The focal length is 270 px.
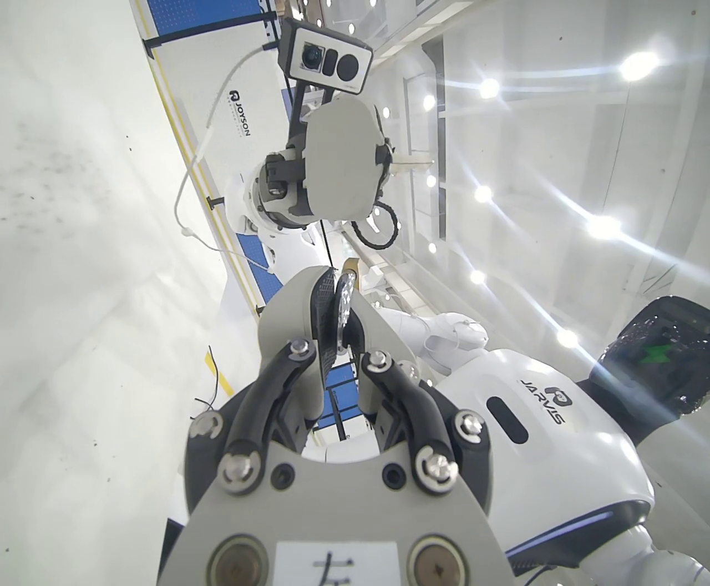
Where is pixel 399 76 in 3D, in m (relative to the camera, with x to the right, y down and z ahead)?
(1.672, -6.568, 7.766)

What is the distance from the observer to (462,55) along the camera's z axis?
20.968 feet

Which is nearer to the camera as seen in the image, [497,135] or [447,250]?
[497,135]

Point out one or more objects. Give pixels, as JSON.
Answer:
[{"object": "white cable", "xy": [182, 186]}]

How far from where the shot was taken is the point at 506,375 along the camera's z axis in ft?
1.312

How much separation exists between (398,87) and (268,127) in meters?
7.509

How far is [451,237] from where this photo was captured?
864.2cm

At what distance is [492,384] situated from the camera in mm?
396

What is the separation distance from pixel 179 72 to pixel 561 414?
130.96 inches

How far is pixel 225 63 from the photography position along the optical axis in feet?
7.317

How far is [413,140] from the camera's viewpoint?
27.107 ft

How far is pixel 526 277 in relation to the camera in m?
7.403

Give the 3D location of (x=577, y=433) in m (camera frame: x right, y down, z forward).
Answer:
(0.307, 0.185, 0.328)

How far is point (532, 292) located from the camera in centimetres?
742.5

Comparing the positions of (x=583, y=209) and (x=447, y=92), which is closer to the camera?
(x=583, y=209)

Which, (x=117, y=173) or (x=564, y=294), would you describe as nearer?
(x=117, y=173)

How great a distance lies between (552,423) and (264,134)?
10.003ft

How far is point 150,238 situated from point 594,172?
8290 millimetres
